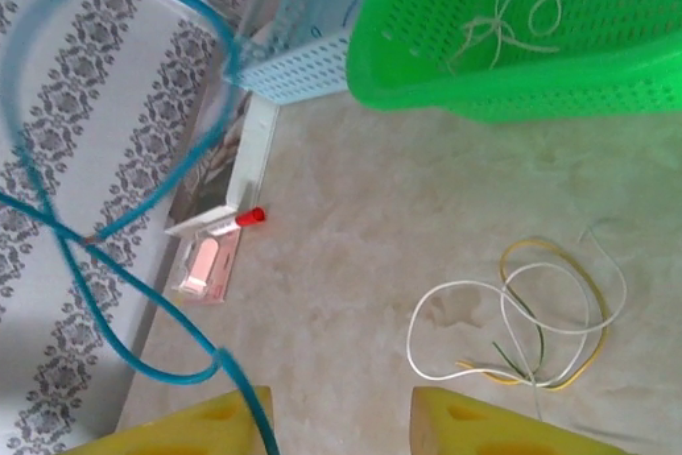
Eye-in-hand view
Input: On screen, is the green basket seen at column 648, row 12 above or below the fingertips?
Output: Above
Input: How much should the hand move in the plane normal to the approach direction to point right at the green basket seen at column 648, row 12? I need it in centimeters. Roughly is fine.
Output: Right by 18 cm and up by 5 cm
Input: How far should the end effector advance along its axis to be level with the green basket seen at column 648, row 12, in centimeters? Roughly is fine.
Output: 25 cm
